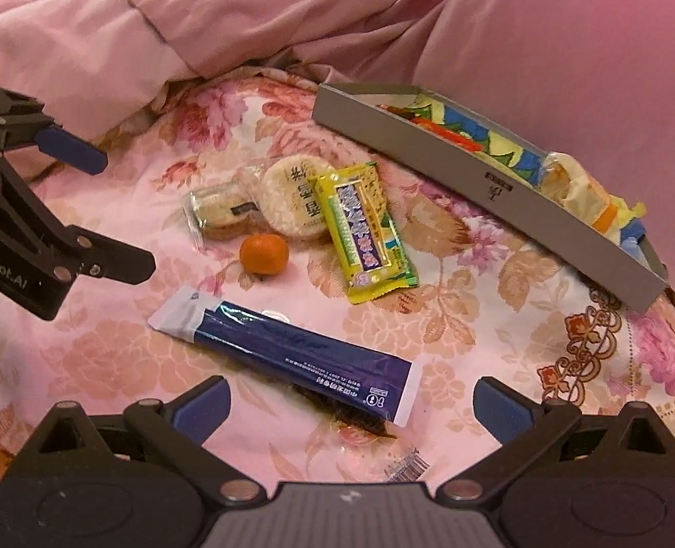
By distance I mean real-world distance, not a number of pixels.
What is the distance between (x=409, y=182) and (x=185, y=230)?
0.598ft

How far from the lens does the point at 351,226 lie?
279mm

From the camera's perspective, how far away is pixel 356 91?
14.30 inches

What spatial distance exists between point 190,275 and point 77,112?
20.5cm

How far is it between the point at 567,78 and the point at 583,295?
1.050 ft

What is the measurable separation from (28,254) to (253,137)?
0.27 m

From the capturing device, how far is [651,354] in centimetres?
21.6

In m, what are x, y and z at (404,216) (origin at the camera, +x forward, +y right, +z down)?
(0.292, 0.052, -0.045)

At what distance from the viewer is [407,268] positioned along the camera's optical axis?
283 mm

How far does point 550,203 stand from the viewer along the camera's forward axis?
237mm

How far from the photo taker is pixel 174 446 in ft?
0.21

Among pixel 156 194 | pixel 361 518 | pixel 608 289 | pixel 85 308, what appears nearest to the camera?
pixel 361 518

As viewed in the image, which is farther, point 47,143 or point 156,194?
point 156,194

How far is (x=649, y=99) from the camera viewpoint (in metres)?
0.34

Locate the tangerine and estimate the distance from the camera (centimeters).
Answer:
(264, 254), 25.9 centimeters

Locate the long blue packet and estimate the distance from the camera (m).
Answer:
[288,350], 0.212 m

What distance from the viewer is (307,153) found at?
12.67 inches

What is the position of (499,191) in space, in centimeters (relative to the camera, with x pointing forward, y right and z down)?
(25.8, 11.8, -6.2)

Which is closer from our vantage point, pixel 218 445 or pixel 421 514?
pixel 421 514
